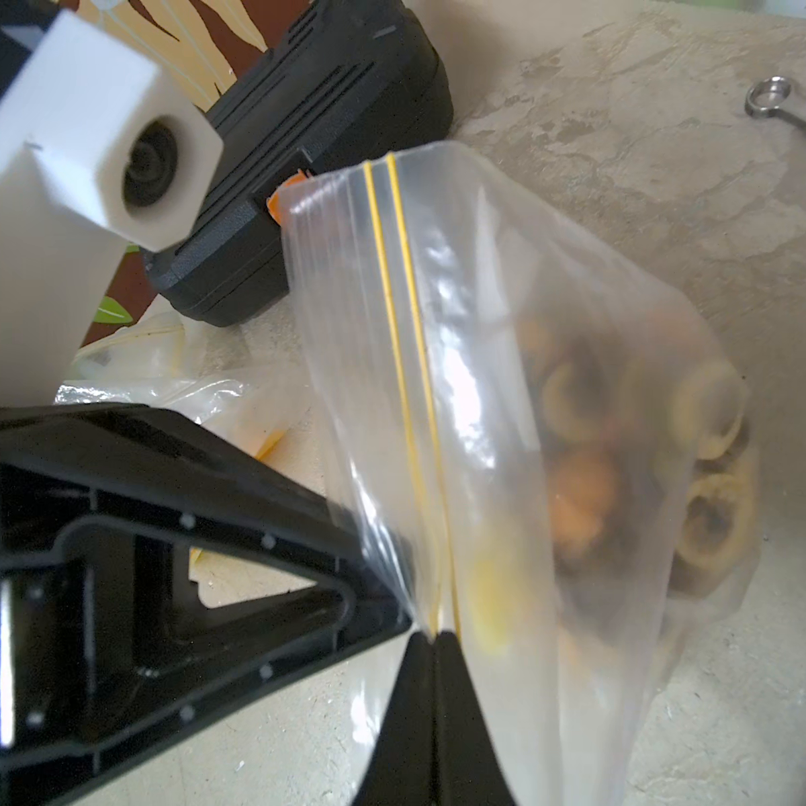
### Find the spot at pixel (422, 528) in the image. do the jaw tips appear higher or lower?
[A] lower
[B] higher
A

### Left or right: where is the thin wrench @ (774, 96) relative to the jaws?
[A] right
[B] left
A

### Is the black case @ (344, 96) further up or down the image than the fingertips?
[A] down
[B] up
B

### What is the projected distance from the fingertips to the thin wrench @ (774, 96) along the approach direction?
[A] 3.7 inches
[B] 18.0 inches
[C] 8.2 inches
C

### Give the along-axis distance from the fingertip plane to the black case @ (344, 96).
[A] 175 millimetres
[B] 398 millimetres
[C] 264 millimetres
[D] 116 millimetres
C

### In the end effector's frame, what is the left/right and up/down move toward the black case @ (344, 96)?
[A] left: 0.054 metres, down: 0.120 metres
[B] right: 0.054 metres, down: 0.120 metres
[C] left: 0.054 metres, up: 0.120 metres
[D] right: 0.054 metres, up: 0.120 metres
C

